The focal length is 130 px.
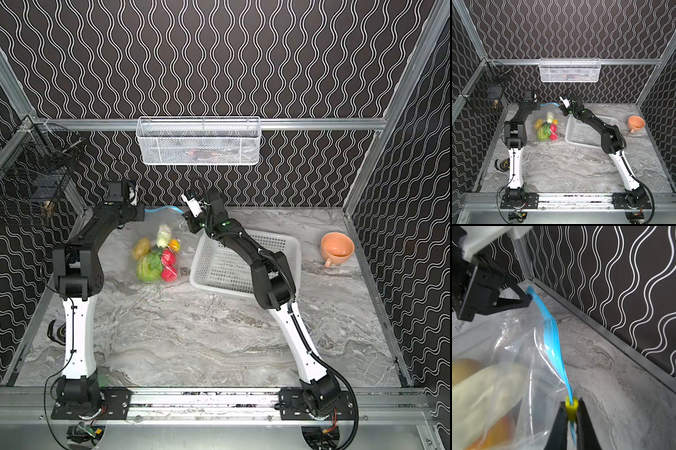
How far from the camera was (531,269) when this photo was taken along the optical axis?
50.9 centimetres

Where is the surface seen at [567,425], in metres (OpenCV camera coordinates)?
(0.002, 0.044, 0.072)

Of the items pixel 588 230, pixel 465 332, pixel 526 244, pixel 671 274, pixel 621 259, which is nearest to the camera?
pixel 671 274

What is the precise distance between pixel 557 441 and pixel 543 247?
443 millimetres

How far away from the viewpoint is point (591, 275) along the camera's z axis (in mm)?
284

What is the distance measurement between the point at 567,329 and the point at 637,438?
0.710 ft

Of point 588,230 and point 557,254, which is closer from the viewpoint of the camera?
point 588,230

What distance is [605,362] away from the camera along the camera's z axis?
0.241 m

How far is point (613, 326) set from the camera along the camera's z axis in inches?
11.79

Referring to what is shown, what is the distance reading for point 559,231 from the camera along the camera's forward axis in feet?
0.986

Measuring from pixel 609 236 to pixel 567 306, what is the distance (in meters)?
0.197

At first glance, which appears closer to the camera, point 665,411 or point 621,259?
point 665,411

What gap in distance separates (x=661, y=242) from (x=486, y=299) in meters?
0.237

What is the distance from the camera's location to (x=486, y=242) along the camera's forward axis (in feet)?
0.510

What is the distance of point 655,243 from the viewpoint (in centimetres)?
16.4

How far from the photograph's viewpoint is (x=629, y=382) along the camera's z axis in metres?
0.214

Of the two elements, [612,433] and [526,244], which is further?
[526,244]

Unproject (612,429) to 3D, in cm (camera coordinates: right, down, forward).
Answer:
(6.8, 11.8, 18.0)

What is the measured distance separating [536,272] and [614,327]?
0.370m

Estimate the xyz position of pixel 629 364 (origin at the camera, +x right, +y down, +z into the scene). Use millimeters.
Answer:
(120, 45, 233)

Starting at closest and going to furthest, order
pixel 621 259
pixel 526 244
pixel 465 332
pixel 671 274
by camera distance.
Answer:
pixel 671 274, pixel 621 259, pixel 465 332, pixel 526 244

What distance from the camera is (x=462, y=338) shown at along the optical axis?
329mm

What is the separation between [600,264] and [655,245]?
0.331ft
